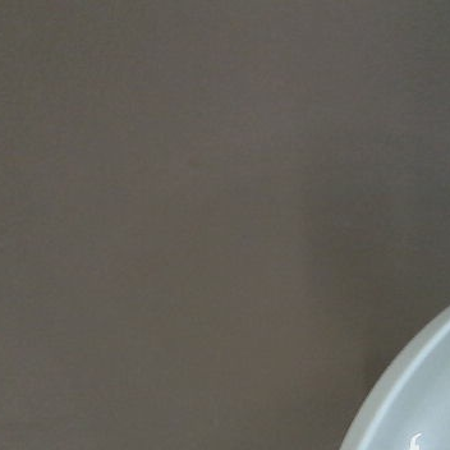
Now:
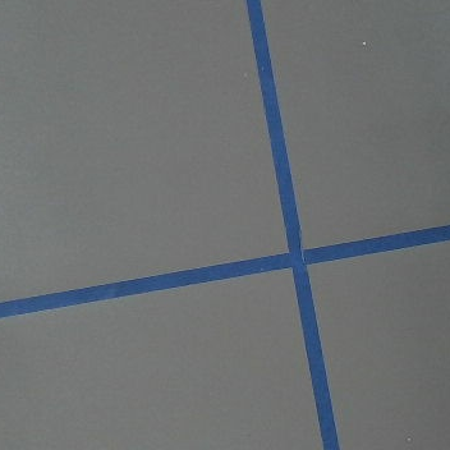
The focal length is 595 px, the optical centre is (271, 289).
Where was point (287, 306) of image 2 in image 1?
out of view
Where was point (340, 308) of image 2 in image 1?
out of view
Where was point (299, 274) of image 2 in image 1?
out of view
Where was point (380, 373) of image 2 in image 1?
out of view
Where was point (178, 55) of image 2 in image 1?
out of view
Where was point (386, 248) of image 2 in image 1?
out of view
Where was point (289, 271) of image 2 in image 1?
out of view
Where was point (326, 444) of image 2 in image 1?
out of view
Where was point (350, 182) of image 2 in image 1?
out of view
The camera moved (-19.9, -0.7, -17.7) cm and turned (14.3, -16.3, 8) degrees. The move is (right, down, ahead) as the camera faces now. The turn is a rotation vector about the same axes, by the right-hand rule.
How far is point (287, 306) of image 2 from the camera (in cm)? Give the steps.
Match in image 1: out of view, so can't triangulate
Depth: about 38.4 cm
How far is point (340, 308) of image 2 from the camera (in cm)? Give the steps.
Match in image 1: out of view, so can't triangulate
Depth: about 38.3 cm
